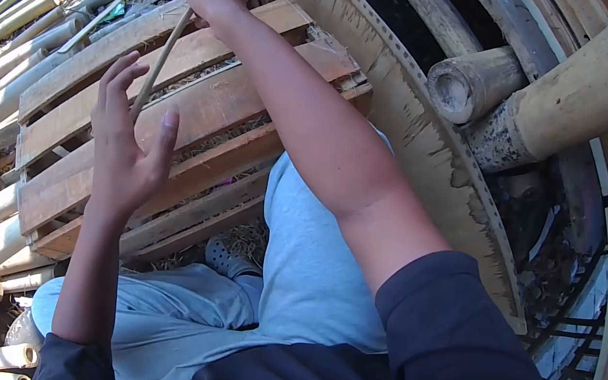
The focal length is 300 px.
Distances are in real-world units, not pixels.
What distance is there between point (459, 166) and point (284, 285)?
11.83 inches

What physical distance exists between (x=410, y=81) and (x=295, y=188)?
0.243m

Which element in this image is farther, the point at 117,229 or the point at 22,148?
the point at 22,148

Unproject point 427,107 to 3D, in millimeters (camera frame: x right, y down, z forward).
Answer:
(190, -118, 408)

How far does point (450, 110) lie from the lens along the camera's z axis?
0.328 meters

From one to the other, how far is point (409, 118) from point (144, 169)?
0.395 meters

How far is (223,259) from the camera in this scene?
0.675 m

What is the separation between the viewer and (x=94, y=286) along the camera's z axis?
251 mm

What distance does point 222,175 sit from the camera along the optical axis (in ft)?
1.377

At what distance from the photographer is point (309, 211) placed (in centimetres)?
35.2

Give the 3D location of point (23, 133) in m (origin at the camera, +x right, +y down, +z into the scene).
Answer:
(-0.509, -0.095, 0.354)

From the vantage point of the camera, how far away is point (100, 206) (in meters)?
0.237

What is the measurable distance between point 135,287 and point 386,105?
55.2 centimetres

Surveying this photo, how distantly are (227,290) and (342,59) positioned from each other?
0.466m

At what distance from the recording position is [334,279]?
13.78 inches

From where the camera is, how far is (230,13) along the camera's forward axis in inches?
10.73

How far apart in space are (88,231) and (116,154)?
94 mm

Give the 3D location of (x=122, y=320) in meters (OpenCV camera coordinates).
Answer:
(-0.296, 0.233, 0.402)

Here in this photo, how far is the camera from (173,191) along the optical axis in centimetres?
38.8

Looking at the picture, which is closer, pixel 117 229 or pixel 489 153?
pixel 117 229

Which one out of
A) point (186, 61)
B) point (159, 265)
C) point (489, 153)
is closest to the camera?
point (489, 153)

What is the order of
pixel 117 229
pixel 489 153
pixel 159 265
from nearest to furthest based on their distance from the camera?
pixel 117 229 < pixel 489 153 < pixel 159 265
